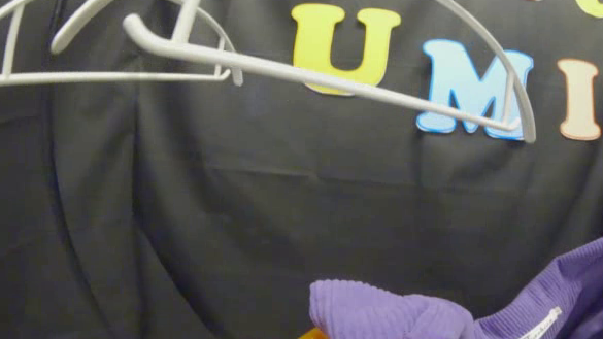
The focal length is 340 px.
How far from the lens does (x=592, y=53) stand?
726 mm

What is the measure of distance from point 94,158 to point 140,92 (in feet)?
0.901

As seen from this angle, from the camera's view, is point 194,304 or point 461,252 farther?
point 194,304

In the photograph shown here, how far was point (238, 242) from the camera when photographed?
0.984 meters

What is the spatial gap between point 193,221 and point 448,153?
2.660 ft

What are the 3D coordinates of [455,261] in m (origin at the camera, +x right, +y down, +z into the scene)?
(0.456, 0.330, 0.893)

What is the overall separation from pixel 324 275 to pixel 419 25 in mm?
911

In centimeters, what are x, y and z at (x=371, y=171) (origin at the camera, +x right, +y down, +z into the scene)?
(19.5, 0.8, 90.6)

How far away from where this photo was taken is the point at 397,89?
894mm

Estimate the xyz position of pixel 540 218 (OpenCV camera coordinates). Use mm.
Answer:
(753, 201, 841)

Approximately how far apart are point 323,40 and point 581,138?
0.921 meters

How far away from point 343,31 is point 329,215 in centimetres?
62.3

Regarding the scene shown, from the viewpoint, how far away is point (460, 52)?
0.830 m

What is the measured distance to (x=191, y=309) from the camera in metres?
1.081

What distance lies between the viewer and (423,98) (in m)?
0.879

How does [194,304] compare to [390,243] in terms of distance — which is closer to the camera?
[390,243]

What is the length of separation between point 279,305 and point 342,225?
37.9 centimetres

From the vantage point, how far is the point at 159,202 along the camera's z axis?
0.999 meters

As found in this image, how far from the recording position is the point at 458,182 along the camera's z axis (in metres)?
0.868

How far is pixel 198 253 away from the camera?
3.325 feet
